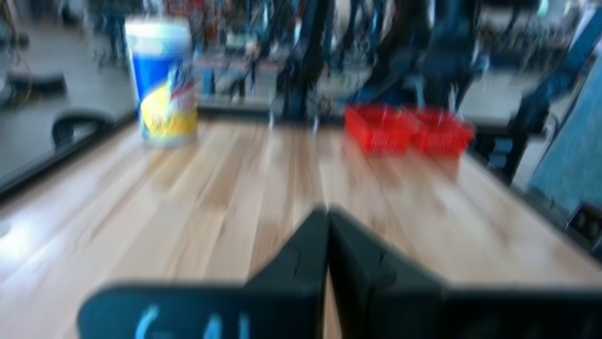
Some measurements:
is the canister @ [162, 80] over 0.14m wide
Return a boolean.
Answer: false
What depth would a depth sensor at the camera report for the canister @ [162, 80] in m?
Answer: roughly 0.533m
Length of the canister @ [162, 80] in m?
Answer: roughly 0.213m
